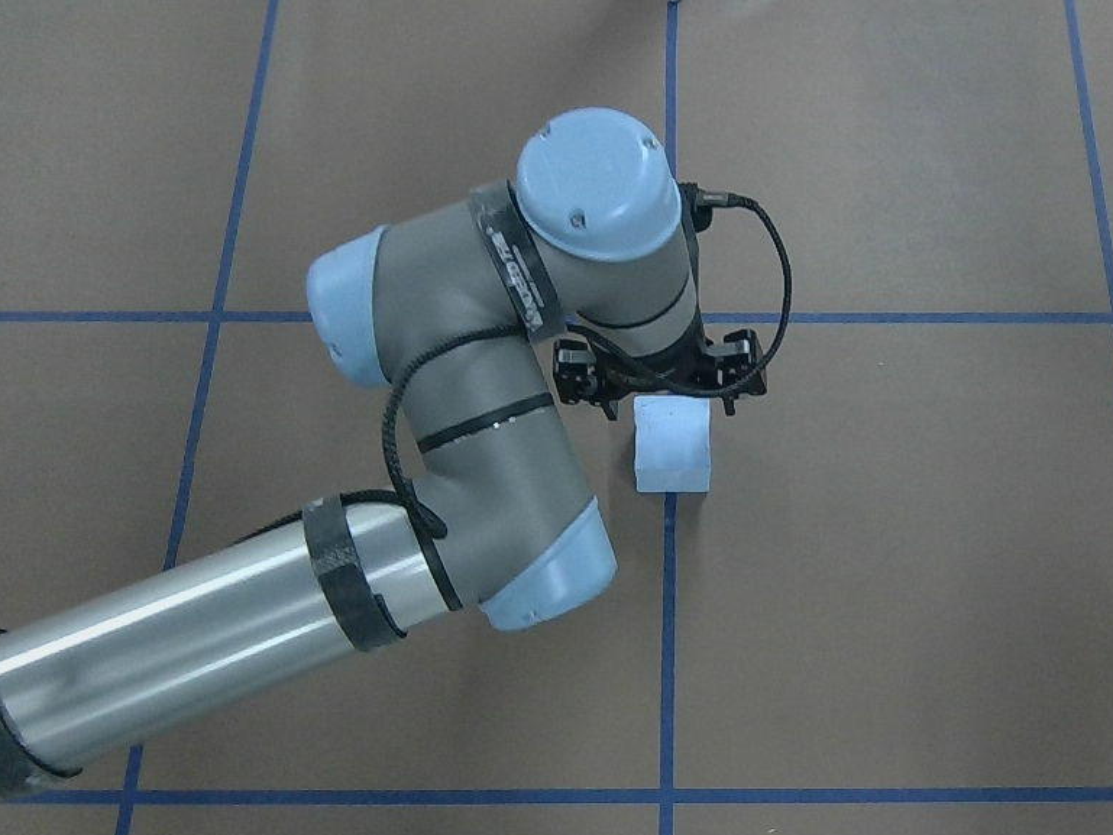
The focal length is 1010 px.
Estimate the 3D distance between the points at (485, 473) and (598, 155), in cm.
16.6
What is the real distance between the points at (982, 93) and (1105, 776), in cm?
63.3
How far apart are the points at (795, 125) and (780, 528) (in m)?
0.404
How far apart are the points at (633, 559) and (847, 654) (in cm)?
18.6
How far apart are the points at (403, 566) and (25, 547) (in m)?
0.512
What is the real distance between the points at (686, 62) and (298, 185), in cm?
39.0
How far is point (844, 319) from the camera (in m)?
0.899
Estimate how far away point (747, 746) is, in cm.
77.0
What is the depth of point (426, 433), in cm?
51.6
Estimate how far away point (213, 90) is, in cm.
97.8
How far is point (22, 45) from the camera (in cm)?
98.8
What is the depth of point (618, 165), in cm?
48.4
